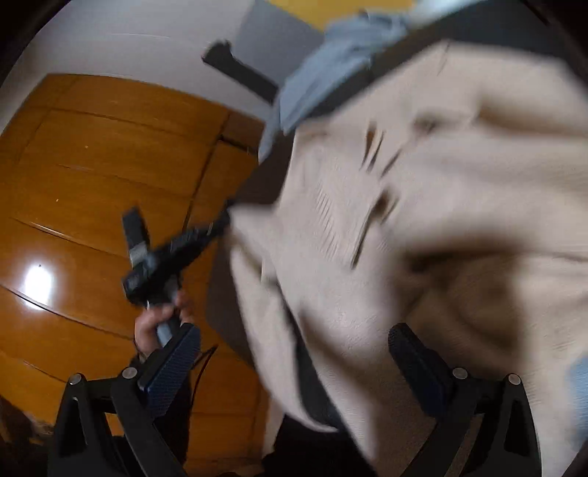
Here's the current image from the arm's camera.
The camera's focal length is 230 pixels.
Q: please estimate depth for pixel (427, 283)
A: About 13.9 centimetres from the camera.
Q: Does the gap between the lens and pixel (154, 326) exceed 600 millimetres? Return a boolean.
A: False
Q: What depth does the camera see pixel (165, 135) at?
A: Pixel (165, 135) sits about 106.9 centimetres away.
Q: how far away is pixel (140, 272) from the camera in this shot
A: Looks like 22.9 centimetres.
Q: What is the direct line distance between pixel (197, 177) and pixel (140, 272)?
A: That's roughly 110.8 centimetres.
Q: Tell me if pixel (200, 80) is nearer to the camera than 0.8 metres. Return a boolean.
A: False
